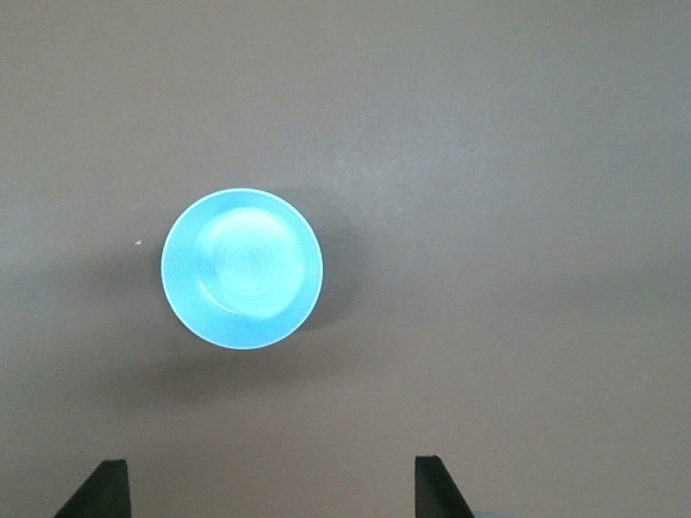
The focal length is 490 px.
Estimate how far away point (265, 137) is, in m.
0.399
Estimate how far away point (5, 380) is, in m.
0.421
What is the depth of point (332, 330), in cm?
42.1
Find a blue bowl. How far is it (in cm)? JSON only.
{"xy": [241, 268], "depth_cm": 41.2}
